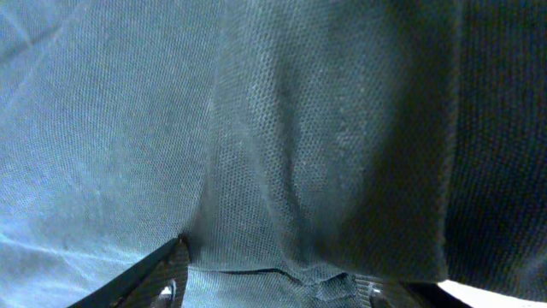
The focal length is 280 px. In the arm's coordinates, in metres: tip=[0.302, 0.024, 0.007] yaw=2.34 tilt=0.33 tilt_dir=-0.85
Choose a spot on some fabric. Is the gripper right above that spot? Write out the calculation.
Fabric: at (310, 133)
Spot straight below the gripper: (270, 254)
Error right in the picture ≈ 0.011 m
Error up in the picture ≈ 0.044 m
Picture right, in the arm's axes = (cos(yaw), sin(yaw)) = (cos(2.34), sin(2.34)) = (-0.696, 0.718)
Picture up, in the arm's axes = (-sin(yaw), cos(yaw)) = (-0.718, -0.696)
Move = error right × picture right + error up × picture up = 0.011 × (-0.696, 0.718) + 0.044 × (-0.718, -0.696) = (-0.039, -0.023) m
Target = tip + move = (0.302, 0.024) + (-0.039, -0.023) = (0.263, 0.001) m
Length of the move = √((-0.039)² + (-0.023)²) = 0.045 m
Lined up (within 0.02 m)? 0.045 ≥ 0.02, so no
